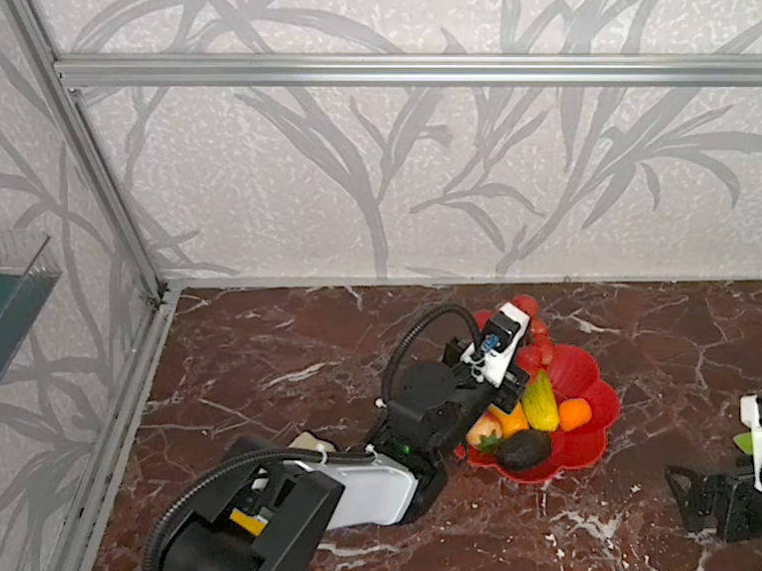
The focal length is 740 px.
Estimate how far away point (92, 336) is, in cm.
110.3
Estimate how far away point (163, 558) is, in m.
0.529
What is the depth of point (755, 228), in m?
1.209
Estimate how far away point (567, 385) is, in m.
1.088
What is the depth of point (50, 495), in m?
1.000
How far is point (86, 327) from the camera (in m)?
1.086
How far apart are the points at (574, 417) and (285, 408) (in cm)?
42.1
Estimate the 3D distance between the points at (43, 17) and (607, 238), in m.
0.849
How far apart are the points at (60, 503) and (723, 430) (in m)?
0.938
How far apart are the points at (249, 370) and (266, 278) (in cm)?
21.2
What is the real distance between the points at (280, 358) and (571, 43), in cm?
62.2
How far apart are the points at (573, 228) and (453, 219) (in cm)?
19.7
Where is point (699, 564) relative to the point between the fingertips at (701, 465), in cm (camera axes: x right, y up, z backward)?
3.6, -14.5, -12.4
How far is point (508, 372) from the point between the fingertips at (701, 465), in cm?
23.4
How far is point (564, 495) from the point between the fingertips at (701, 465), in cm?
23.7
